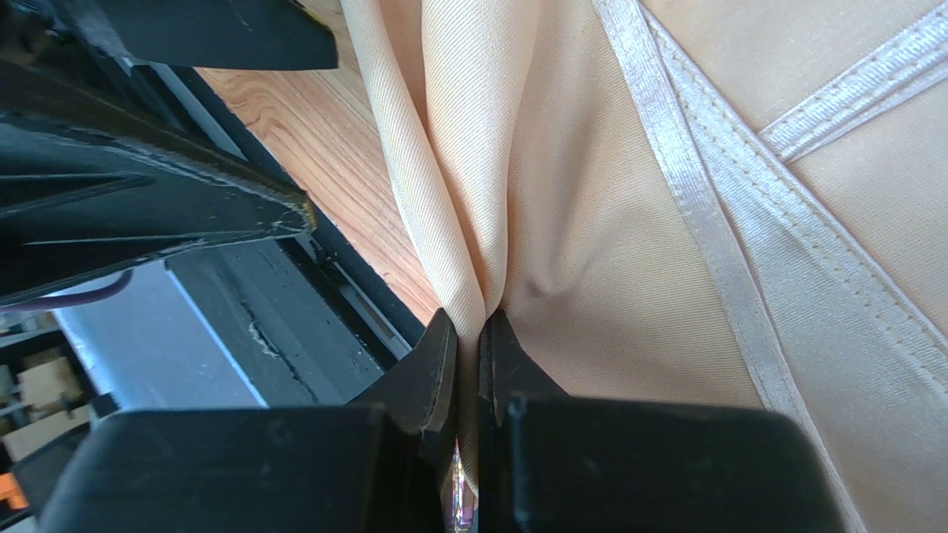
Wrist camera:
- the cloth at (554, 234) left-right relation to gripper: right
